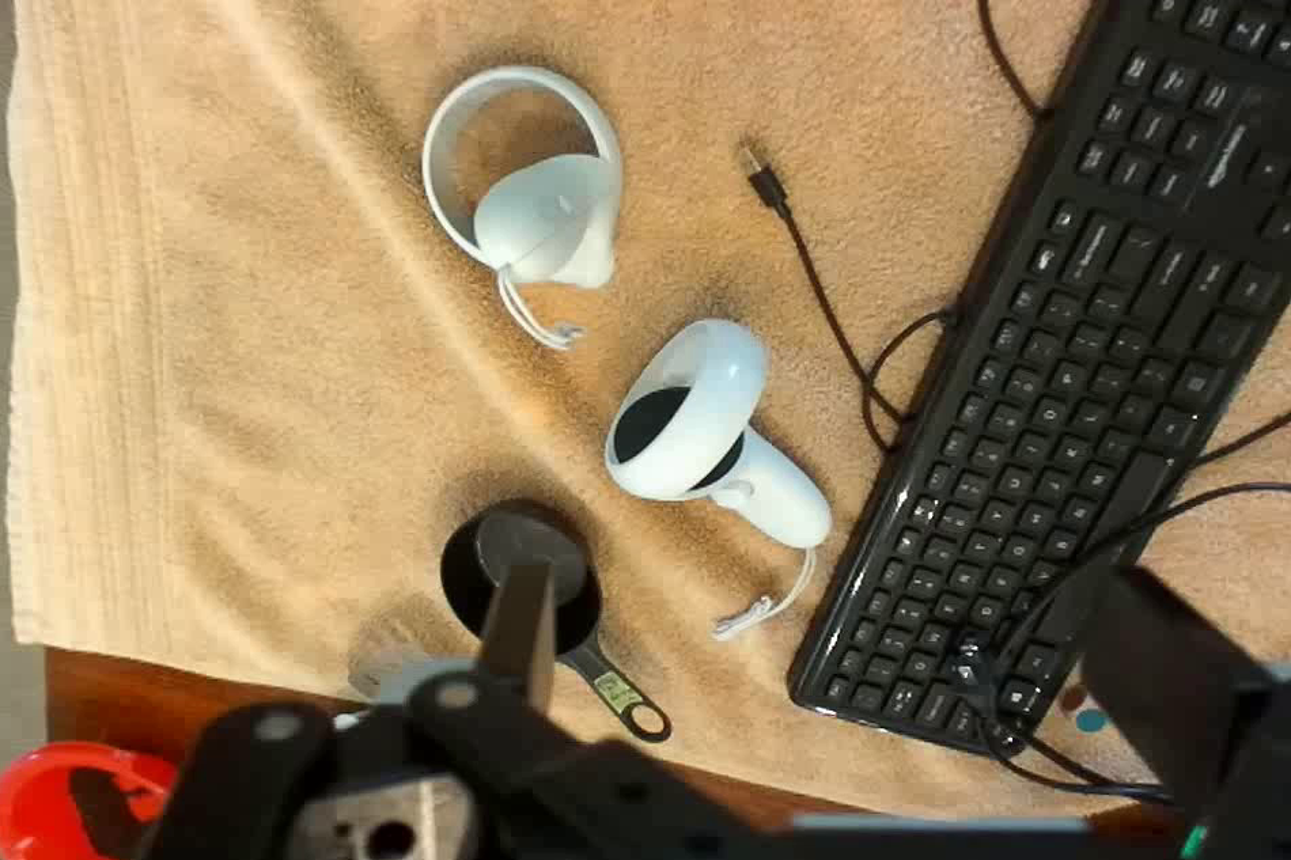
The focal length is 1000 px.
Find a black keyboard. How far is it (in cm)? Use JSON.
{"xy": [1226, 106], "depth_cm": 42.4}
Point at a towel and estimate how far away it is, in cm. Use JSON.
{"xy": [290, 396], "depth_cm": 54.3}
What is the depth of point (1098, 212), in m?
0.441
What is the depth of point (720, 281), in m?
0.493
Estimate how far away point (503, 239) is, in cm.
38.6
